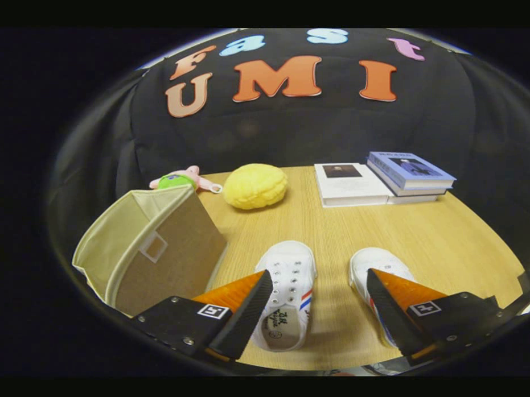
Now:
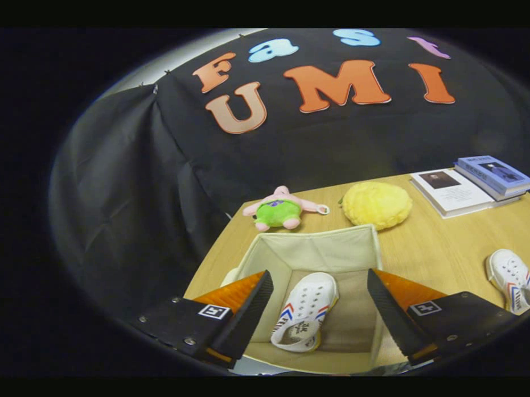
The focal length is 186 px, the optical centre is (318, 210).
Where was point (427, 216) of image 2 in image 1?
[307, 203]
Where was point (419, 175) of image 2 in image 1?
[323, 165]
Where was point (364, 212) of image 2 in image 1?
[229, 188]
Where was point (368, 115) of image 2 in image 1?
[295, 107]
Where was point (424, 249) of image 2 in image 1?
[283, 232]
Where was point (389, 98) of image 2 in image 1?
[319, 91]
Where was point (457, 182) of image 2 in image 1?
[359, 174]
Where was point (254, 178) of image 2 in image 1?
[183, 159]
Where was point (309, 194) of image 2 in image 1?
[219, 175]
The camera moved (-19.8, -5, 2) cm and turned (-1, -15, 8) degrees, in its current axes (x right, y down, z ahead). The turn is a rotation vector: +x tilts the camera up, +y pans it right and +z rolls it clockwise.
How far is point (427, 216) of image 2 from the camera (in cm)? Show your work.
In image 1: (307, 203)
Lens distortion: too large to triangulate
Depth by eye ≈ 43.6 cm
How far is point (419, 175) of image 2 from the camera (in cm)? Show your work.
In image 1: (323, 165)
Lens distortion: too large to triangulate
Depth by eye ≈ 58.6 cm
